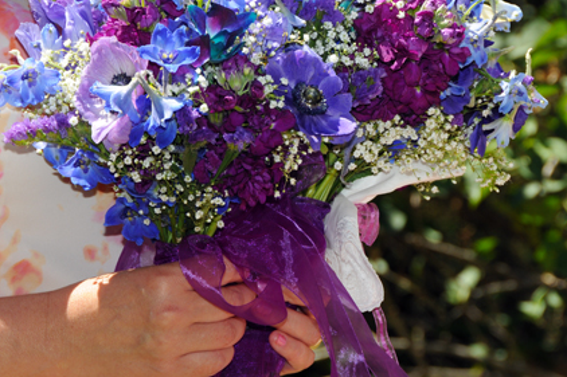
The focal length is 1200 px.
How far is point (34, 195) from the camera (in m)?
1.073
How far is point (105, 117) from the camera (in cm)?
87.7
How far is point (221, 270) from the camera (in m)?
0.963
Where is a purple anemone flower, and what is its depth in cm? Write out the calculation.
Position in the image: (109, 90)
Edges: (106, 146), (113, 38)
Apparent size = √((113 − 106)² + (146 − 38)²) = 108 px
Physical size ≈ 8.0 cm
Depth = focal length × physical size ÷ apparent size = 1200 × 8.0 ÷ 108 = 88.9 cm
